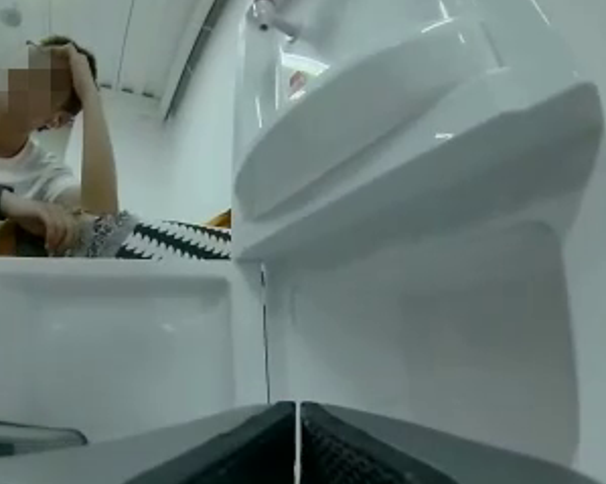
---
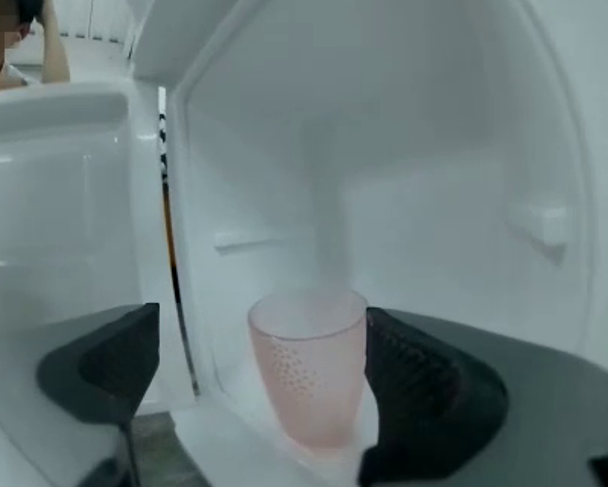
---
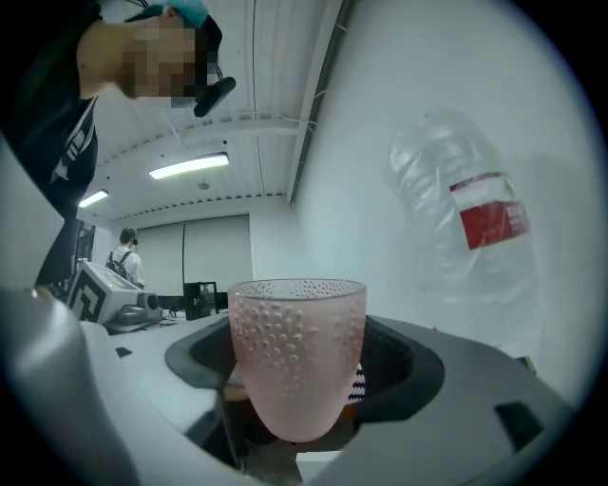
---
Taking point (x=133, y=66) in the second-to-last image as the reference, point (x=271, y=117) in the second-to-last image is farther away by 9.7 centimeters.
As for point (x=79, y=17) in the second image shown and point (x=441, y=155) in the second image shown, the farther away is point (x=79, y=17) in the second image shown.
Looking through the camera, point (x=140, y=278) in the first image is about 26.6 centimeters away.
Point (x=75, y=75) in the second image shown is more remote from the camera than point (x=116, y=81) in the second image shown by 127.8 centimeters.
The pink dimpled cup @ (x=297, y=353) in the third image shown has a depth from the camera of 5.5 centimeters.
